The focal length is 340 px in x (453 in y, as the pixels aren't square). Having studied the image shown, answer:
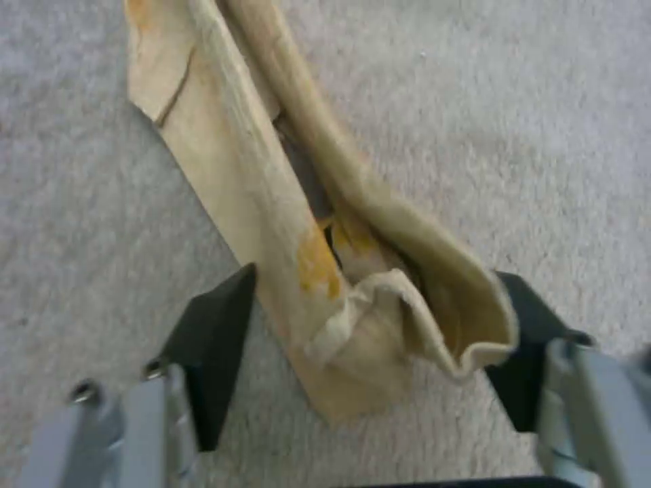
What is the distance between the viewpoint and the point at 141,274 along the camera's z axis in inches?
4.99

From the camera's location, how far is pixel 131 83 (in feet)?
0.457

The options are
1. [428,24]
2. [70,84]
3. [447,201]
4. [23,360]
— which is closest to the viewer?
[23,360]

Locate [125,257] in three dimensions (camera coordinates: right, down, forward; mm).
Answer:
(-77, 5, 127)

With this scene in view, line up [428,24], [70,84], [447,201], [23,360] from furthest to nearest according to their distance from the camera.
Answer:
[428,24]
[447,201]
[70,84]
[23,360]

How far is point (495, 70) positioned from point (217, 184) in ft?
0.610

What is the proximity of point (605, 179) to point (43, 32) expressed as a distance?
1.037 feet

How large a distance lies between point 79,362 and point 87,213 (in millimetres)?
42

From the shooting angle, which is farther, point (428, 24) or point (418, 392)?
point (428, 24)

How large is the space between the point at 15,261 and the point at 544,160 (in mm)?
265

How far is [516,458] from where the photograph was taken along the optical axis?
0.150 m

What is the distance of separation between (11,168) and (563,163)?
28.4cm

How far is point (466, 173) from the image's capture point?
18.6 centimetres

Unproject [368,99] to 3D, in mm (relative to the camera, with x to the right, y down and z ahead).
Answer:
(23, -57, 180)

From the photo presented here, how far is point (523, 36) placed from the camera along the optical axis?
0.771 feet

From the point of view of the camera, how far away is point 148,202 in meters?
0.134

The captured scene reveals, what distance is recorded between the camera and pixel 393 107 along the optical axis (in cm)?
18.3

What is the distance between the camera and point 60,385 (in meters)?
0.110

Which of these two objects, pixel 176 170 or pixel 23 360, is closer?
pixel 23 360

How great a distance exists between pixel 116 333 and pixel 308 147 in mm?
86

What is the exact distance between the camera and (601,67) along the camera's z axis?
0.828ft

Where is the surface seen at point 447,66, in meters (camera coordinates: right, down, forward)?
(0.075, -0.080, 0.204)
